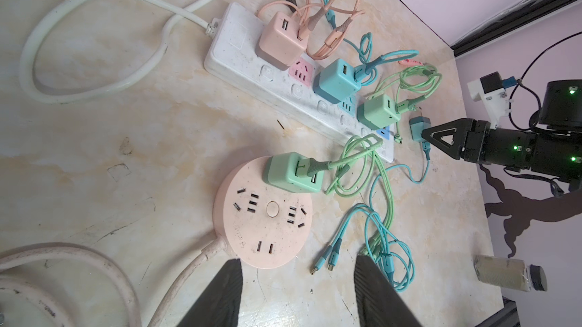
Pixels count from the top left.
1. Which way should you move, and how far in each direction, so you point directly at the white power strip at column 283, row 88? (Unit: millimetres) Roughly is fine.
left: 15 millimeters, up: 20 millimeters
2. how far sideways is the mint green plug at column 280, row 177 from the tool tip
(Unit: millimetres) Roughly is fine.
left: 13 millimeters
3. How far forward must the end effector still travel before its fingertips draw even with the white power strip at column 283, row 88?
(a) 284 millimeters (b) 202 millimeters
b
